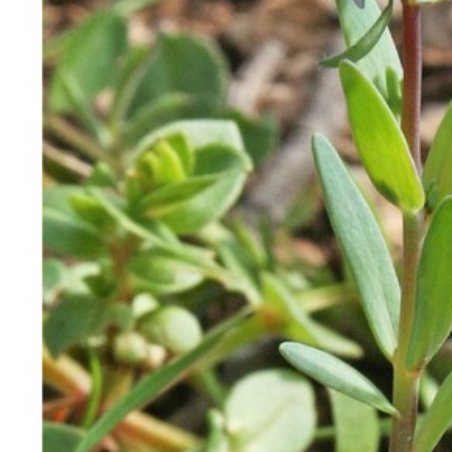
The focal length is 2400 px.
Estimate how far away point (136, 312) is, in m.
0.358
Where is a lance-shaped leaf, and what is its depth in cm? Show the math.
Position in the image: (360, 245)
Edge pixels: (318, 133), (393, 354)
Span in the image = sqrt((393 - 318)**2 + (354 - 133)**2) = 233 px
Real span ~ 2.6 cm
Depth = focal length * real span / span in the image = 2400 * 2.6 / 233 = 26.8 cm
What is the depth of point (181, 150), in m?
0.354
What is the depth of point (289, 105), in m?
0.456
